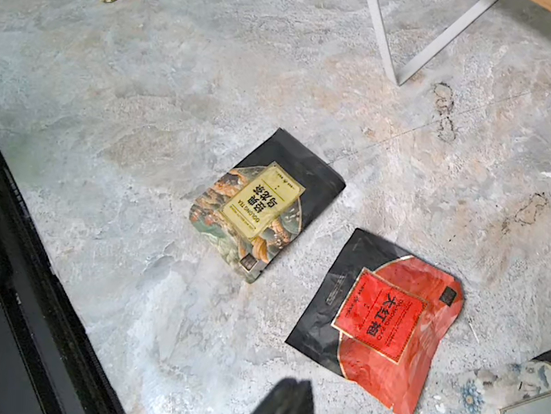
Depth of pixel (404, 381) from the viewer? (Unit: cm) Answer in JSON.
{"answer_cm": 27.2}

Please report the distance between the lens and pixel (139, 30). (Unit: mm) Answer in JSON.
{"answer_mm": 490}

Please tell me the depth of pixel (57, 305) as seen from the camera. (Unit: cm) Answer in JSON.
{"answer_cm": 39.8}

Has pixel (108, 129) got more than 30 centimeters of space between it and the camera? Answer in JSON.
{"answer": true}

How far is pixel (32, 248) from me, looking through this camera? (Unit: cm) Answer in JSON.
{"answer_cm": 42.8}

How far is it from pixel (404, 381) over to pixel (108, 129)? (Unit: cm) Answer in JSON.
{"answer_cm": 30.4}

